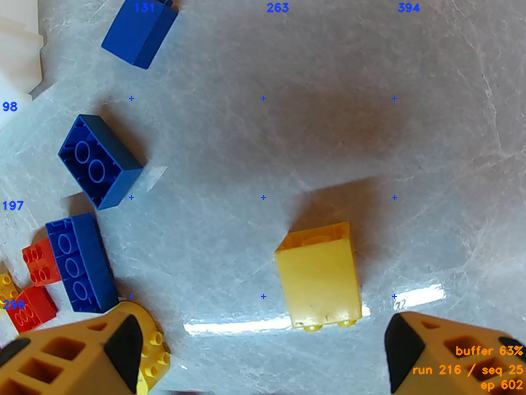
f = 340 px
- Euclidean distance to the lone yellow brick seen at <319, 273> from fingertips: 5 centimetres
